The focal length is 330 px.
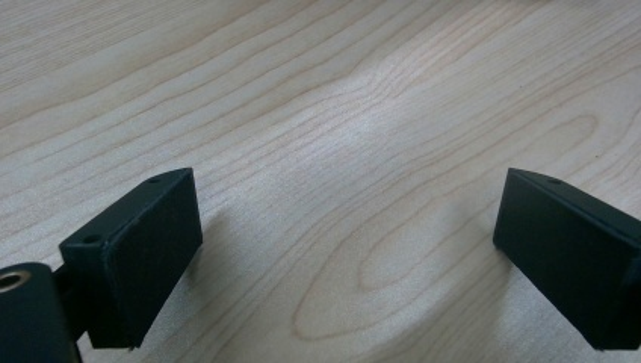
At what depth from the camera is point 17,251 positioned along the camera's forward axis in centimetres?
6.3

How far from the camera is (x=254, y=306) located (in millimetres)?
61

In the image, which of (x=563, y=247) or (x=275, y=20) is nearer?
(x=563, y=247)

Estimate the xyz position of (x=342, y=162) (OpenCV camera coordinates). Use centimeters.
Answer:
(0.5, -0.4, 7.4)

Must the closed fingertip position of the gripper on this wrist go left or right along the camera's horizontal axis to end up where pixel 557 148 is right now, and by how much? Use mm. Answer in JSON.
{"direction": "right", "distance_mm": 46}

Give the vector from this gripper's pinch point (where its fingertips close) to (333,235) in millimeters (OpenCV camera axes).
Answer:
(-7, 3, -47)

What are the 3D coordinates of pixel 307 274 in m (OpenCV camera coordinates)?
(-0.003, 0.018, 0.063)

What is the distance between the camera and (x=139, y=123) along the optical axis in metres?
0.076

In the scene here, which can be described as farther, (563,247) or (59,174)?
(59,174)

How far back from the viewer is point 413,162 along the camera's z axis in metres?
0.074

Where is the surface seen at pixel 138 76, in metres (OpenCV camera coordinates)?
(-0.046, -0.027, 0.082)

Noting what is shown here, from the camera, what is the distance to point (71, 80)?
81 millimetres

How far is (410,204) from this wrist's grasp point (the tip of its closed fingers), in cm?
4.5

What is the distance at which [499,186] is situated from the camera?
0.238 ft

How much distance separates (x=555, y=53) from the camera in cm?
9.0

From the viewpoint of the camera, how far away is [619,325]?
0.139 feet

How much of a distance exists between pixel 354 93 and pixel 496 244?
4.7 cm

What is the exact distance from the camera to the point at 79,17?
90mm

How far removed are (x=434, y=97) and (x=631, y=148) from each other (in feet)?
0.155

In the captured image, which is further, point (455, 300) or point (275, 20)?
point (275, 20)

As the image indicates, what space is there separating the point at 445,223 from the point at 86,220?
2.90 inches

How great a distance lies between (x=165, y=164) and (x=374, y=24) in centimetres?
6.7

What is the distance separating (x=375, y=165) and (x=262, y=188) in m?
0.025

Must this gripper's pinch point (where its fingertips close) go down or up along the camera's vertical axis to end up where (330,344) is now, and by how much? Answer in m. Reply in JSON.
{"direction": "down", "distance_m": 0.022}
